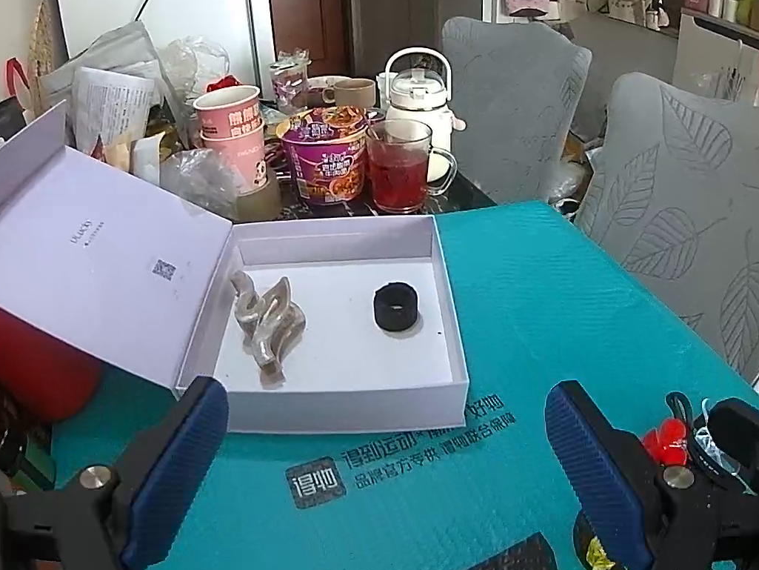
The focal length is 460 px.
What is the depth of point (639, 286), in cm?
44.3
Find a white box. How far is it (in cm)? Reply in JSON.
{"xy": [73, 245], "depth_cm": 33.0}
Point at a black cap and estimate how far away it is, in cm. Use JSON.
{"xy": [394, 305], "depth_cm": 43.4}
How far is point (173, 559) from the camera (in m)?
0.247
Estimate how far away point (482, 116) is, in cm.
92.5
